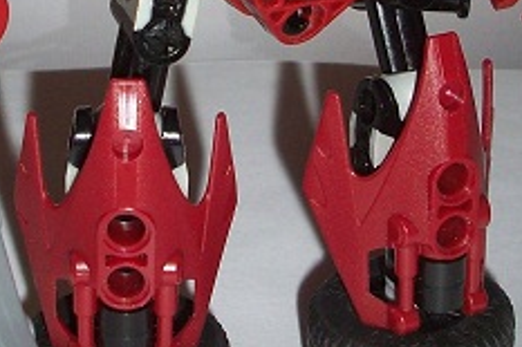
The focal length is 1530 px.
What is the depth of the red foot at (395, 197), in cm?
21.9
